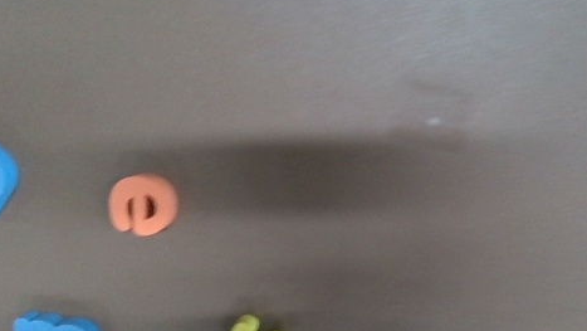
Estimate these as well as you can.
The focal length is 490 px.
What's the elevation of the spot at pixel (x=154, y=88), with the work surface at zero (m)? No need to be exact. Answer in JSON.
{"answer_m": 0.00}
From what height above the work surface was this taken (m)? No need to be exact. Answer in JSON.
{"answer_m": 0.20}
